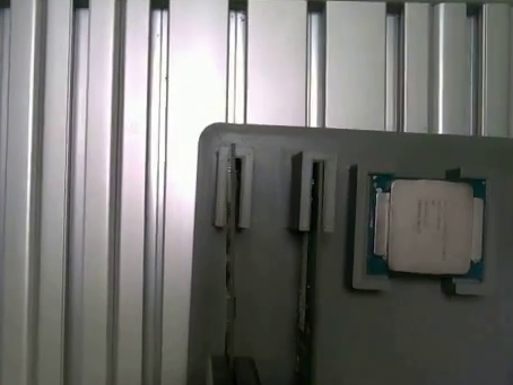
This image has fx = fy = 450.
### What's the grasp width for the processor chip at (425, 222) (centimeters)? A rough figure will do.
5 cm

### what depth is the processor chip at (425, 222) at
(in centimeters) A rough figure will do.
20 cm

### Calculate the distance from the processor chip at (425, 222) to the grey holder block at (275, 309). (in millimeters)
79 mm

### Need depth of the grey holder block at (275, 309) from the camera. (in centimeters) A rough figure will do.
21 cm

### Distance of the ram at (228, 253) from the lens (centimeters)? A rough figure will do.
21 cm

